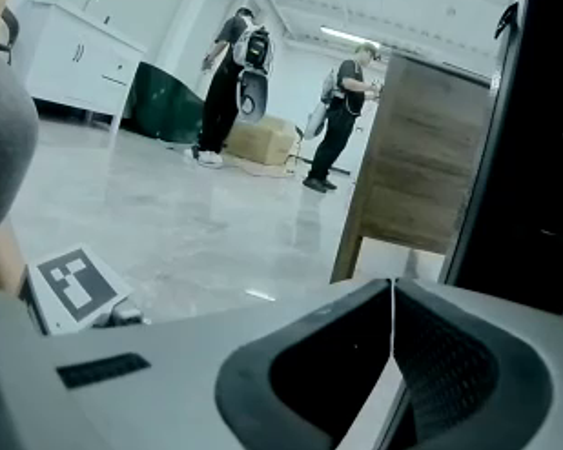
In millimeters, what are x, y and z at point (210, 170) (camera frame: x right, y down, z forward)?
(-614, -438, 2452)

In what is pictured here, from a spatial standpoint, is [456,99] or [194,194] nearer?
[456,99]

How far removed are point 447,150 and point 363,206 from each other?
1.001 ft

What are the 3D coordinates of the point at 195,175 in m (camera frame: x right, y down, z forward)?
(-0.619, -0.326, 2.071)

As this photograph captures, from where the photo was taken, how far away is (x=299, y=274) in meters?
1.030

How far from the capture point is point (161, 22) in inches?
121.72

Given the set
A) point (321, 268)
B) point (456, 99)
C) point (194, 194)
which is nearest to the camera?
point (456, 99)

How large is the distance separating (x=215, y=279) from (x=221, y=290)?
0.205 feet

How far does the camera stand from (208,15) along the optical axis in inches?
147.09

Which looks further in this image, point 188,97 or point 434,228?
point 188,97

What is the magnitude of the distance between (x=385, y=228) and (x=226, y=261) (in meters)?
0.540

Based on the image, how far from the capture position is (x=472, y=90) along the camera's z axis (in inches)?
23.45

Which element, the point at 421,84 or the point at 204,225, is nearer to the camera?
the point at 421,84

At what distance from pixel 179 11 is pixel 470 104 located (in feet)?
13.321

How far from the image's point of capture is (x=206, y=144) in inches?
103.73

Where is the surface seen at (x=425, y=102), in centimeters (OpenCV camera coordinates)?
(40.3, -34.9, 66.5)

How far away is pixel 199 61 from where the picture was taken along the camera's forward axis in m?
4.102

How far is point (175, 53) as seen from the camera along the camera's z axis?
3345 mm

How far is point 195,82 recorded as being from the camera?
14.066 feet

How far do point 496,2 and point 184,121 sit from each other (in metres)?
4.260

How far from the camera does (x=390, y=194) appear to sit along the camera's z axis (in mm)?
758

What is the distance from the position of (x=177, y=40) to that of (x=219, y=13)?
1.257 metres

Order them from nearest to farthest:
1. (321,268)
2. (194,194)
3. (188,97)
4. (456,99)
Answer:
(456,99) < (321,268) < (194,194) < (188,97)
